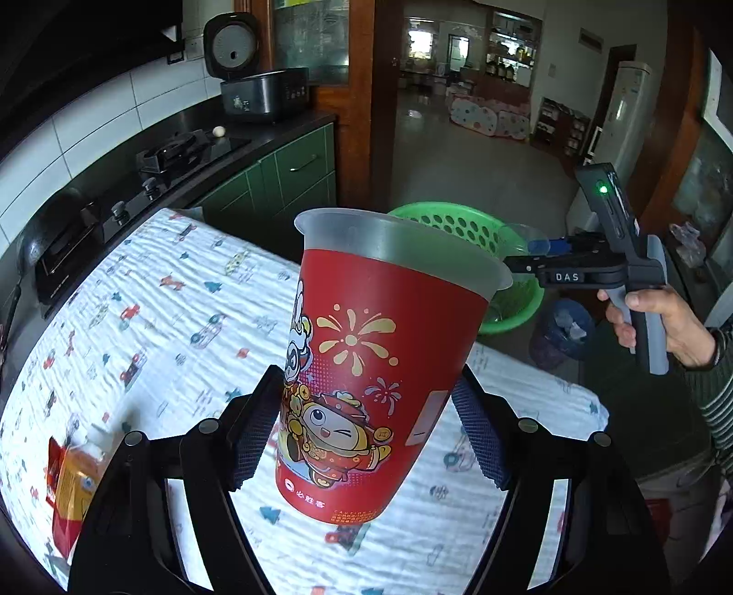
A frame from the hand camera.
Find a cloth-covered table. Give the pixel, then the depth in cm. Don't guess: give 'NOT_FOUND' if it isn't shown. (160, 298), 30.6 cm
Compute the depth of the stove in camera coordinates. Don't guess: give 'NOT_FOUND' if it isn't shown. 62.1 cm
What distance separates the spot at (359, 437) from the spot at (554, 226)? 232.0 cm
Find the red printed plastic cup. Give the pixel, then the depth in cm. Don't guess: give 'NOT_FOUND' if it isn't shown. (362, 365), 8.0 cm
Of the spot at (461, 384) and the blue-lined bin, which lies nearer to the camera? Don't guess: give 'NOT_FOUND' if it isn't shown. The spot at (461, 384)
